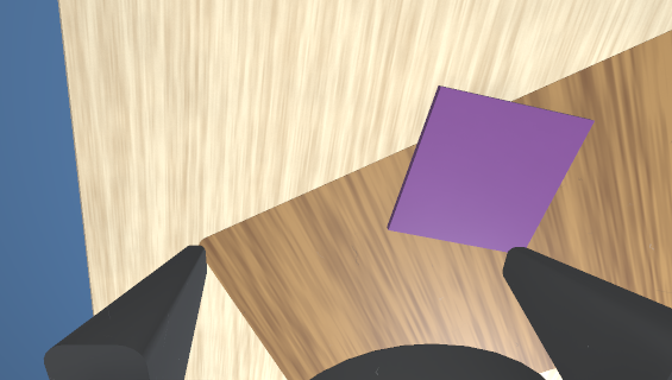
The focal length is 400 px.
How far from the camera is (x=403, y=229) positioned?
299mm

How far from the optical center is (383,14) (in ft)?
0.789

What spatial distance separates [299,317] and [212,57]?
214 mm

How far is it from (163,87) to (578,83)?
0.264 metres

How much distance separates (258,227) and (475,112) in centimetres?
16.6

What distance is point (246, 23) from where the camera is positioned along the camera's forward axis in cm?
23.1

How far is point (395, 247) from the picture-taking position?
1.019 feet

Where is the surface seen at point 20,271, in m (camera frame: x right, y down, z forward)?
(-1.005, 0.261, 1.148)

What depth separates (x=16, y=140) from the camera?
0.983 m

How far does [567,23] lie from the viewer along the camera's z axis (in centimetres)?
25.8

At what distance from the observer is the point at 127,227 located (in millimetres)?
276

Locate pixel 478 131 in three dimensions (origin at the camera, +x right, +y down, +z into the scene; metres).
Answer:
(0.091, -0.039, 0.274)

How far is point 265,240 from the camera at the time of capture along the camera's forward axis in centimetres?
29.4

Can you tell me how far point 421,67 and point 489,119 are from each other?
0.186 feet
